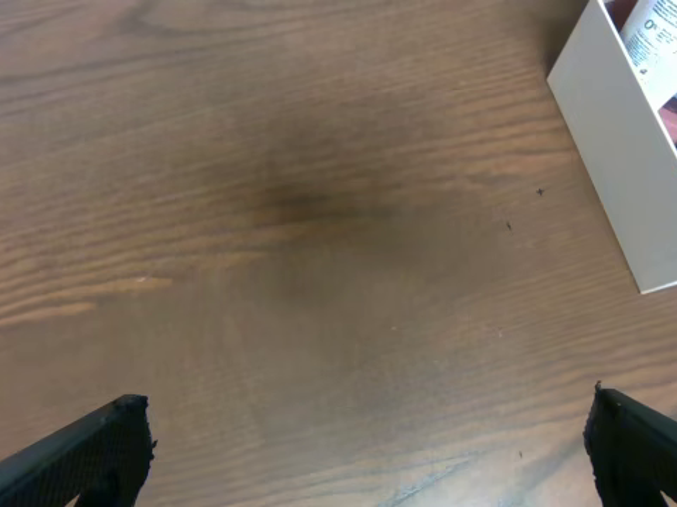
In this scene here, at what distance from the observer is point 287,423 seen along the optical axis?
31.7 centimetres

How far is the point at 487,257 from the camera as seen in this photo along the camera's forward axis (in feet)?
1.10

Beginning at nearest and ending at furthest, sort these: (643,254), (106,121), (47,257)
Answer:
(643,254) < (47,257) < (106,121)

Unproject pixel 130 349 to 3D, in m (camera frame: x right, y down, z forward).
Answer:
(-0.153, 0.071, 0.342)

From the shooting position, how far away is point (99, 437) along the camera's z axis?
0.261 ft

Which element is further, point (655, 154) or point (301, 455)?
point (301, 455)

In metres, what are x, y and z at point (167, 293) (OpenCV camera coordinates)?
(-0.129, 0.030, 0.351)

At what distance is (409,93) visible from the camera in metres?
0.38

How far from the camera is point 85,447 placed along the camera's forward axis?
0.249ft

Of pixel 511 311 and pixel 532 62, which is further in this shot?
pixel 532 62

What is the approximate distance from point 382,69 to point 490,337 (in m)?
0.24

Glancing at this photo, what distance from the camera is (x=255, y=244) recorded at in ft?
1.17

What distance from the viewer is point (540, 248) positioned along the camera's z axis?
1.092 feet

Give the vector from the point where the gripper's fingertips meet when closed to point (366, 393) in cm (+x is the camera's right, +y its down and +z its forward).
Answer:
(1.6, 6.4, 22.3)

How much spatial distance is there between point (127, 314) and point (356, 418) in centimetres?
18.7

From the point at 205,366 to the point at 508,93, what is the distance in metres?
0.32

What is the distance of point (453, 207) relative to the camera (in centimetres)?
34.8

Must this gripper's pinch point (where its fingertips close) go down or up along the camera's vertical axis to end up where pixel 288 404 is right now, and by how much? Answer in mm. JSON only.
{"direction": "down", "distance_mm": 72}

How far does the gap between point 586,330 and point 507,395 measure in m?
0.07

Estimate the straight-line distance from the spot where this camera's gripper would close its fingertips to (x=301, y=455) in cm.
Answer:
24.1

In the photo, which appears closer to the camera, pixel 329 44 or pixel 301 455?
pixel 301 455

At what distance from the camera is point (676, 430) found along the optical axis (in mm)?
71

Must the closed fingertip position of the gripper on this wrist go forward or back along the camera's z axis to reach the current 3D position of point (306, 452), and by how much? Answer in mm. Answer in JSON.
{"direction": "forward", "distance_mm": 216}

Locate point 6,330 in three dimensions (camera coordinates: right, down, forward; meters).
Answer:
(-0.252, 0.058, 0.356)

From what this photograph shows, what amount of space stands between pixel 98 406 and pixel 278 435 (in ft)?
0.44

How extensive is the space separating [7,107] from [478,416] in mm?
465

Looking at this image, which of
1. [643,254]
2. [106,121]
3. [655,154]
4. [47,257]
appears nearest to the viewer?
[655,154]
